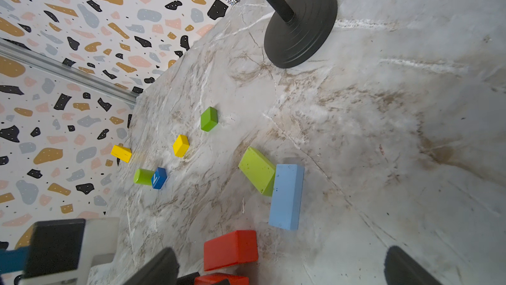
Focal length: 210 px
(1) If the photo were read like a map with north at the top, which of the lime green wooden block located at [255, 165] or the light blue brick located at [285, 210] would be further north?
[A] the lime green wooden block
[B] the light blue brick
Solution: A
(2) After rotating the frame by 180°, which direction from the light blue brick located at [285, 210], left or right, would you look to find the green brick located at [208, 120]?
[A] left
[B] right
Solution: B
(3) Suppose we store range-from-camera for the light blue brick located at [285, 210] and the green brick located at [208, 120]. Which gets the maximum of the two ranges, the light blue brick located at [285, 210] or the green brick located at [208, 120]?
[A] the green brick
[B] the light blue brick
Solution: A
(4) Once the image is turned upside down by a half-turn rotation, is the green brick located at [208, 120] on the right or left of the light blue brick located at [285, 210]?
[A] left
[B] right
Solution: B
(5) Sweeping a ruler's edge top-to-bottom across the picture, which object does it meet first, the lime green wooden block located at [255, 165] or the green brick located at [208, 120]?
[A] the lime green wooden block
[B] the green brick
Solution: B
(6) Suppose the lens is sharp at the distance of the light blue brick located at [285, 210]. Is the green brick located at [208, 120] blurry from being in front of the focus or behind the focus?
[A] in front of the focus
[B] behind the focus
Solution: B
